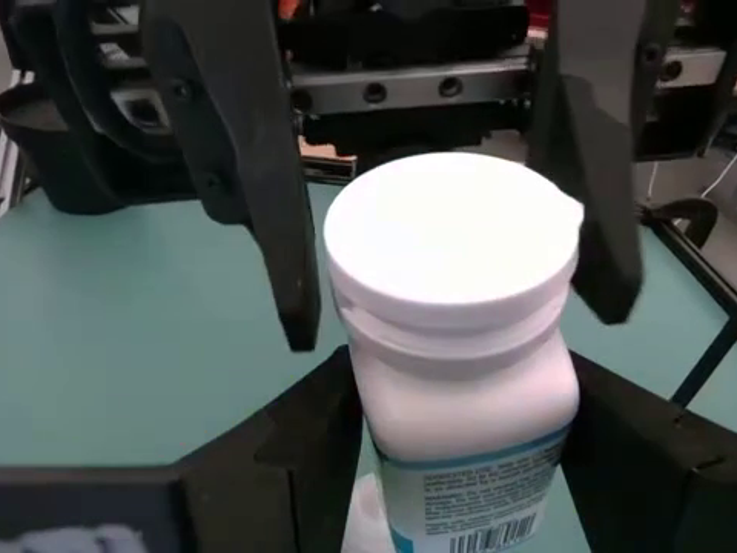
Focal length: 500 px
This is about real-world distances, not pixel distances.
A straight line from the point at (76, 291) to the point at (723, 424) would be 527 mm long.
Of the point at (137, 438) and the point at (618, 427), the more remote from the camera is the point at (137, 438).
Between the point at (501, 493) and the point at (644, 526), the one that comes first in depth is the point at (644, 526).
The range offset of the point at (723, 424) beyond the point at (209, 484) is 324 mm.
